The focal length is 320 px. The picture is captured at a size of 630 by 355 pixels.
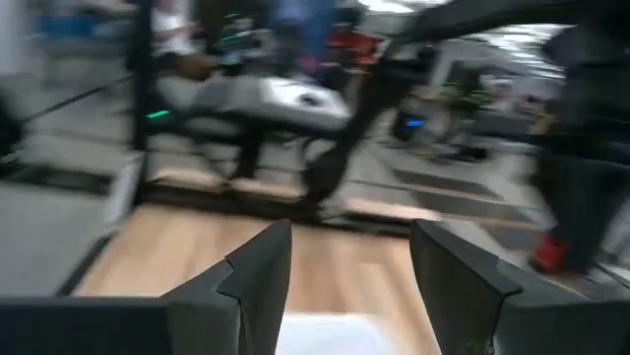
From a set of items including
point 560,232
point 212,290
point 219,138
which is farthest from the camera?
point 219,138

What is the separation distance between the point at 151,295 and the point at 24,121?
1.383 feet

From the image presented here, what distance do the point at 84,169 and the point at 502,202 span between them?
417.3 centimetres

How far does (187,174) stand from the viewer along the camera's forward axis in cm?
74.8

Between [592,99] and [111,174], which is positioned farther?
[111,174]

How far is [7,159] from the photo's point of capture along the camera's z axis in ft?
1.933

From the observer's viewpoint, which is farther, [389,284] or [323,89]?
[323,89]

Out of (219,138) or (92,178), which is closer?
(92,178)

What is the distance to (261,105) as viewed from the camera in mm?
1046

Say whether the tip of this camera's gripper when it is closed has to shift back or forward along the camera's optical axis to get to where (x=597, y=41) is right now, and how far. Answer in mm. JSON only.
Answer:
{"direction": "forward", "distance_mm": 152}

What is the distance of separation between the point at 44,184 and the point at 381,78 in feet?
2.150

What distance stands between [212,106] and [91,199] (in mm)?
513

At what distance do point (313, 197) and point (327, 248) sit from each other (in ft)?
0.405

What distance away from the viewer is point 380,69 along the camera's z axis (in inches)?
19.11

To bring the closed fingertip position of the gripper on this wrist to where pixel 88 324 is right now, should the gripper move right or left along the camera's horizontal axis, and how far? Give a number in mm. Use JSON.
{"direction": "left", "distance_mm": 36}

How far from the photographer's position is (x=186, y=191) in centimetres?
68.3

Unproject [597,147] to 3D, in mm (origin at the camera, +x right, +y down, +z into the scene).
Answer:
(209, -24, 236)

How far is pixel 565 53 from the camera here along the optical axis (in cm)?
27.8

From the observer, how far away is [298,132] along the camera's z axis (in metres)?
1.026

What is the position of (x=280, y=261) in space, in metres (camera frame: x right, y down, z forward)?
(-0.011, 0.023, 0.089)

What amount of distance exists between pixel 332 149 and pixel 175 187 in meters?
0.348

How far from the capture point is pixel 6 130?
1.830 feet

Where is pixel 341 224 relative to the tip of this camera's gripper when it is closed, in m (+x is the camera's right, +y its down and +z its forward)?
(0.044, 0.086, 0.634)

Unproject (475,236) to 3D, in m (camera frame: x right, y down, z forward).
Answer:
(1.419, 0.510, 2.849)

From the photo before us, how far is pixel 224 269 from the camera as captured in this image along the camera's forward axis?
0.069m

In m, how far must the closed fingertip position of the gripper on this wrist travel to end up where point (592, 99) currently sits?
0.251

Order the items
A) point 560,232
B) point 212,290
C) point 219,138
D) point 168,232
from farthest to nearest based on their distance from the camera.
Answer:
1. point 219,138
2. point 168,232
3. point 560,232
4. point 212,290
